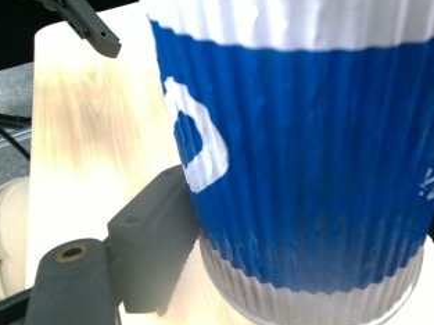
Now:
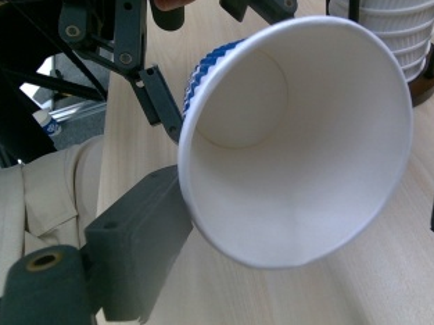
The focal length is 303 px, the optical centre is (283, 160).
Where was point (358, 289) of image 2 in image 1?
hidden
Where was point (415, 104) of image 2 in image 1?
hidden
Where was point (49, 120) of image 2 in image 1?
out of view
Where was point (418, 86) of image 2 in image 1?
hidden
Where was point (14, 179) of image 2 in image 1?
out of view
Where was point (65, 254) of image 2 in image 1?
on the gripper
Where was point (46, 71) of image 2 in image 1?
out of view
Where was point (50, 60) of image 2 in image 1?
out of view
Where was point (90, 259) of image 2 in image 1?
on the gripper
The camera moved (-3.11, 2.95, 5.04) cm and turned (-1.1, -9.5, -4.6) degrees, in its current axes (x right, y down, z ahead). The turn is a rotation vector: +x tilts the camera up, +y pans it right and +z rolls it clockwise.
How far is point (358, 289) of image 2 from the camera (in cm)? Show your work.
In image 1: hidden, so can't triangulate
Depth by eye ≈ 16.6 cm
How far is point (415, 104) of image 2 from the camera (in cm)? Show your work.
In image 1: hidden, so can't triangulate
Depth by eye ≈ 23.1 cm
